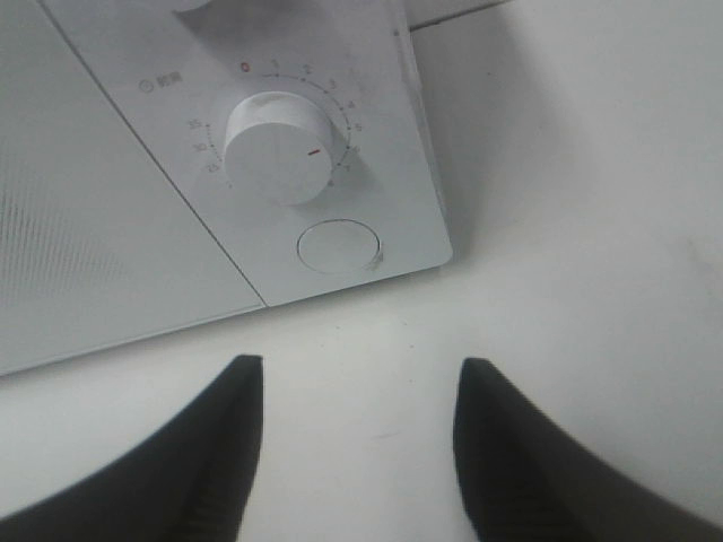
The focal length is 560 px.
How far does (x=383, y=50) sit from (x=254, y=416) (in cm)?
12.1

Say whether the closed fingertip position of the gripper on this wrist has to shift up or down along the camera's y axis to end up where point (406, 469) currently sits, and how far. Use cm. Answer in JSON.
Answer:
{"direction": "down", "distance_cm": 5.4}

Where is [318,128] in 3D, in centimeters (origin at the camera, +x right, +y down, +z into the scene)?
(-1.4, -4.0, 18.4)

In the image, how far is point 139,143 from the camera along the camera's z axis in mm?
199

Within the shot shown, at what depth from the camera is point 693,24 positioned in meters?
0.352

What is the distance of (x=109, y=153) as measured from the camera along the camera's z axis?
20.2 cm

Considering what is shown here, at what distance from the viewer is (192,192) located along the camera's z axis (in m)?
0.216

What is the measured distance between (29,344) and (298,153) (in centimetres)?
19.5

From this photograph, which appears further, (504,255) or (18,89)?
(504,255)

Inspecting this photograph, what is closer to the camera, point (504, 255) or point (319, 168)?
point (319, 168)

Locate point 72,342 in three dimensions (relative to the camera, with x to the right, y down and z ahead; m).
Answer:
(-0.146, 0.047, 0.289)

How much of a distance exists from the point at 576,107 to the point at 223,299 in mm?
227

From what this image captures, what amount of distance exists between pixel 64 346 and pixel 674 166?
1.044 ft

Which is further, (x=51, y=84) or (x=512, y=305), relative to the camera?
(x=512, y=305)

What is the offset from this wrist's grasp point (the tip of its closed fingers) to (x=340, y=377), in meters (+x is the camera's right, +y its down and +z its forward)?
(-0.010, 0.027, 0.137)

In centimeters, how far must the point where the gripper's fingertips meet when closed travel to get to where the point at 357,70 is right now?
10.8

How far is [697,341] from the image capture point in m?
0.220

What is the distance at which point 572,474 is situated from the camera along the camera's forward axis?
0.251 ft

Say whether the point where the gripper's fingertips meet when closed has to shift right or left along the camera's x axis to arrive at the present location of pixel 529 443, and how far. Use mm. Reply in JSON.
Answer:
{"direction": "right", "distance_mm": 25}

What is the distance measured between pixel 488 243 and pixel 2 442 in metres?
0.269

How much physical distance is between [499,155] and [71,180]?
0.717 ft

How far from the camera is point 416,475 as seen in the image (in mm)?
219

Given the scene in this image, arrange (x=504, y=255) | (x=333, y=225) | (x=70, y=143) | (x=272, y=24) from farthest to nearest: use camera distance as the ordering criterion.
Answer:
(x=504, y=255) > (x=333, y=225) > (x=70, y=143) > (x=272, y=24)

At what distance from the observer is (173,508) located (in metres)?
0.063

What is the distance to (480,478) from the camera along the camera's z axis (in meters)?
0.101

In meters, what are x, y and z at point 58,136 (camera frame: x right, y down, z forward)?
(-0.104, -0.040, 0.196)

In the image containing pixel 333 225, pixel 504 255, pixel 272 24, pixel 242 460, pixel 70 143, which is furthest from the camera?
pixel 504 255
